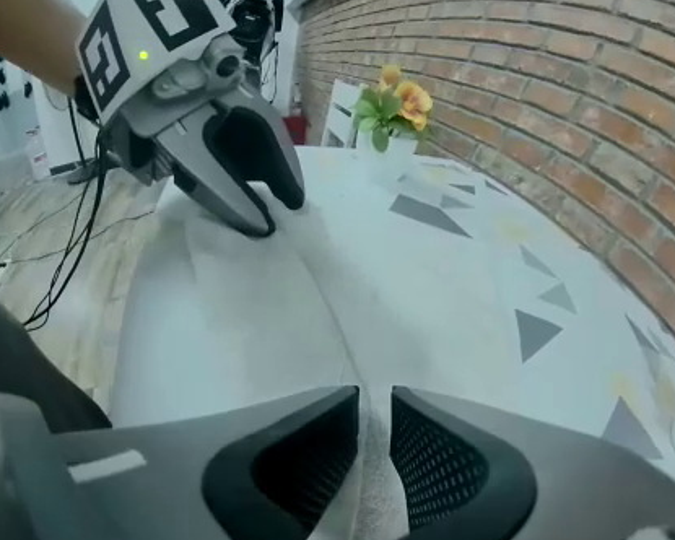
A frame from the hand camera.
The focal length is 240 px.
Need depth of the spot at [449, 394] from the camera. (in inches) 5.0 in.
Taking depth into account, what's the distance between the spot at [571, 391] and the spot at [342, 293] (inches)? 7.7 in.
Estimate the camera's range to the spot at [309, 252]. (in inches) 8.1 in.
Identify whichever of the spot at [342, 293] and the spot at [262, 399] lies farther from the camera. The spot at [342, 293].
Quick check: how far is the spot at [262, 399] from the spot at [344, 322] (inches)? 2.7 in.
